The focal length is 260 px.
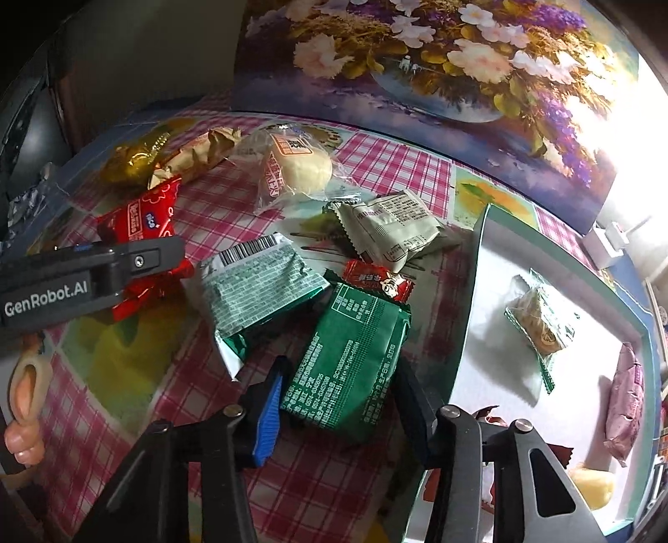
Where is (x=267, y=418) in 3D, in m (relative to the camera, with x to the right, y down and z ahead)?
(-0.024, 0.042, 0.078)

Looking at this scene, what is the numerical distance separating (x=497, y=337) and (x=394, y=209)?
0.11 m

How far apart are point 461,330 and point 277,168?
15.1cm

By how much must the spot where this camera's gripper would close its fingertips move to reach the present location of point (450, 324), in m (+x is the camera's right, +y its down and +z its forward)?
(0.069, -0.018, 0.020)

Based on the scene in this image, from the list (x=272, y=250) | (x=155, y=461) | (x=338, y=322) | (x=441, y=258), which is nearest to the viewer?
(x=155, y=461)

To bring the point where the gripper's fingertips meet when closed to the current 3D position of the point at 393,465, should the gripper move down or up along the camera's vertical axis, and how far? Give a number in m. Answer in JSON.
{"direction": "down", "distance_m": 0.049}

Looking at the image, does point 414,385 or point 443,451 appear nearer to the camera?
point 443,451

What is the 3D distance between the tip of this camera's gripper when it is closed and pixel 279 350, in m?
0.03

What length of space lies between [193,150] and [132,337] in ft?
0.55

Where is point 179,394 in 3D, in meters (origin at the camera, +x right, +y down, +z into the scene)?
(-0.086, 0.055, 0.113)

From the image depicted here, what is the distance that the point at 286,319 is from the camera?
13.1 centimetres

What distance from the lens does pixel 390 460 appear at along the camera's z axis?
0.11m

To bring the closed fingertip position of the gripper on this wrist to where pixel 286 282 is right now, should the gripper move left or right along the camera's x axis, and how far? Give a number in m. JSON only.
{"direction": "left", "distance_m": 0.027}

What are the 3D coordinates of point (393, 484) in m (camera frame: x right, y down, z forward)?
(0.027, 0.094, 0.100)

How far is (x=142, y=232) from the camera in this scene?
0.11 meters

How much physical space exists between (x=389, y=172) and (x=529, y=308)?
6.95 inches

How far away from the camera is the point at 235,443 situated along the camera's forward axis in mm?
64

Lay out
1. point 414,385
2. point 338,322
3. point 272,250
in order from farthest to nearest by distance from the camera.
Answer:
point 272,250
point 338,322
point 414,385

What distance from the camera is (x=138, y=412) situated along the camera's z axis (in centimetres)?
10.2

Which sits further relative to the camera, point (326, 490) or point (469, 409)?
point (469, 409)

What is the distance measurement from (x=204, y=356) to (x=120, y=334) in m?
0.07

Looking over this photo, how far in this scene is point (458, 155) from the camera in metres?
0.26

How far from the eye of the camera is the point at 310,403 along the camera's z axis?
9.6cm

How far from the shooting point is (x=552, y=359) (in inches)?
5.35

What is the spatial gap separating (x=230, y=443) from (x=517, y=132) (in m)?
0.38

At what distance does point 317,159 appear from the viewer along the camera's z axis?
0.17m

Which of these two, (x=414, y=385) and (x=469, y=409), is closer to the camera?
(x=414, y=385)
